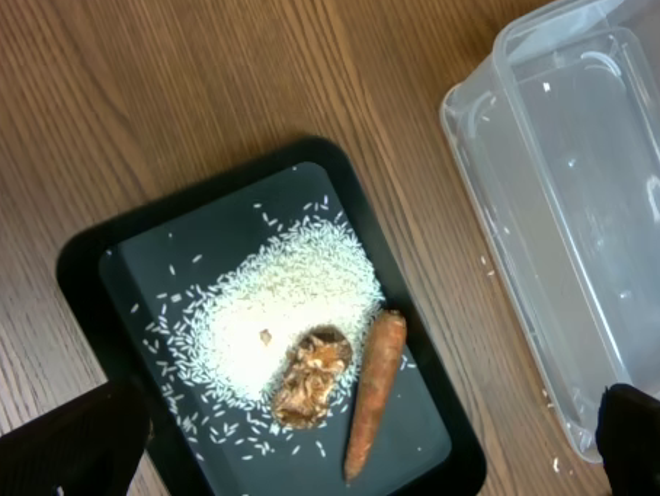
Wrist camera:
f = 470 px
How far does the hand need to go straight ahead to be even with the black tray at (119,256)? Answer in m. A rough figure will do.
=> 0.20
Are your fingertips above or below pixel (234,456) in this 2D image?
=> above
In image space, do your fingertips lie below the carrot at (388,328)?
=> yes
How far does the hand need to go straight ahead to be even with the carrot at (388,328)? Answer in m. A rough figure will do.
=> 0.19
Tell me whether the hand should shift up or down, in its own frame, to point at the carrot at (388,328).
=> down
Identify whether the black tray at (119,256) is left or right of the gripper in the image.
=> left
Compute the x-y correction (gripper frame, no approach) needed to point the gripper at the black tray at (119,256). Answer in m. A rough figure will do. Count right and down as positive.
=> (-0.17, 0.08)
